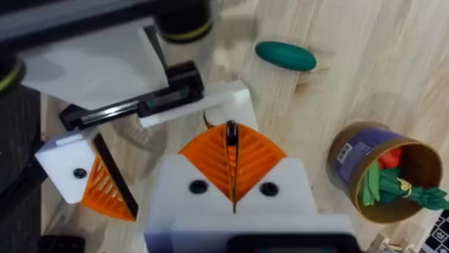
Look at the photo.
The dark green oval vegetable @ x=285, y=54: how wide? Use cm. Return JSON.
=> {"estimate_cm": 3.4}
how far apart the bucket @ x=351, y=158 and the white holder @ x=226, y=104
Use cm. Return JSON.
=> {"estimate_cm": 26.9}
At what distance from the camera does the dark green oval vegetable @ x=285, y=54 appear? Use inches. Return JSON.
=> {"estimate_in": 13.8}
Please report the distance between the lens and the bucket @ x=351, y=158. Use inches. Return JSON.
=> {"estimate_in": 15.1}
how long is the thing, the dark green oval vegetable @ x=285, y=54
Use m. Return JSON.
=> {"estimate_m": 0.090}
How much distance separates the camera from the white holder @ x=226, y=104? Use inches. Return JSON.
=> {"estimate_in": 8.0}
